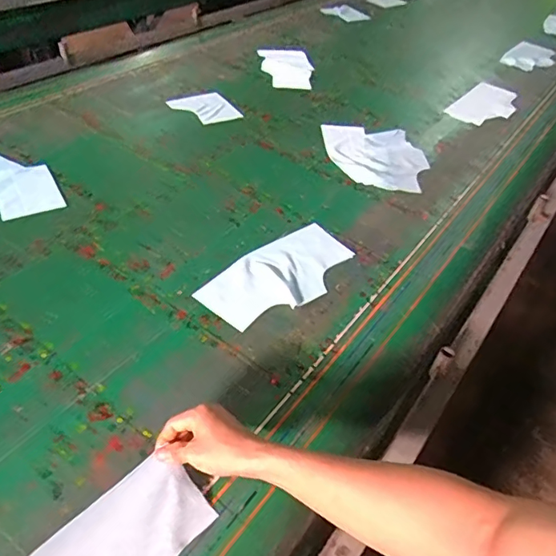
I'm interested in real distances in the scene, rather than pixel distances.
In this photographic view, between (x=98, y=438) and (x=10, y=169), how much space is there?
2.167 feet

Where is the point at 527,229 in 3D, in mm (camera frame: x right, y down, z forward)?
(514, -100, 1028)

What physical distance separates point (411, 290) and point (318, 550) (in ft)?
1.470

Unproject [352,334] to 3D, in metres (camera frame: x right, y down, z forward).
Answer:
(0.117, 0.089, 0.786)

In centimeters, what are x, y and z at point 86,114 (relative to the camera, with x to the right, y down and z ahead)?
(-46.5, -39.5, 120.7)

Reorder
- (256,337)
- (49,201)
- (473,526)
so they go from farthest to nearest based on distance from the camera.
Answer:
1. (49,201)
2. (256,337)
3. (473,526)

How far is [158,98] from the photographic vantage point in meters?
1.309

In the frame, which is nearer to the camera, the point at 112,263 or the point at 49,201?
the point at 112,263

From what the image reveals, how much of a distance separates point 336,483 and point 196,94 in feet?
3.719

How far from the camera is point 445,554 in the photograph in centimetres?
41.7

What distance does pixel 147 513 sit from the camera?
1.817ft

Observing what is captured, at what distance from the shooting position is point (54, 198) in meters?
0.968

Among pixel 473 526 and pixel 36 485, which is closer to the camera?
pixel 473 526

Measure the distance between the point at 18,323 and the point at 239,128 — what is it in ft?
2.351

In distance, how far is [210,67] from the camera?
142.7 centimetres

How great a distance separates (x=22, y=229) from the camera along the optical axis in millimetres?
895

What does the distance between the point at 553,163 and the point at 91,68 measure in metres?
1.315

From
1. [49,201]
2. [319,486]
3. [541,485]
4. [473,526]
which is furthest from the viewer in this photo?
[541,485]

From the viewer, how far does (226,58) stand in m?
1.527

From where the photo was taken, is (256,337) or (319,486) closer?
(319,486)

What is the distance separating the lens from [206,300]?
32.13 inches

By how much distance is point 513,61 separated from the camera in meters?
1.734

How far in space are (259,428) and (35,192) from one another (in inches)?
25.91
